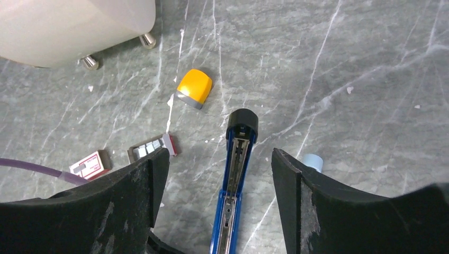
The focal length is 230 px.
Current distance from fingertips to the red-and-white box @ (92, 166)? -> 32.7 centimeters
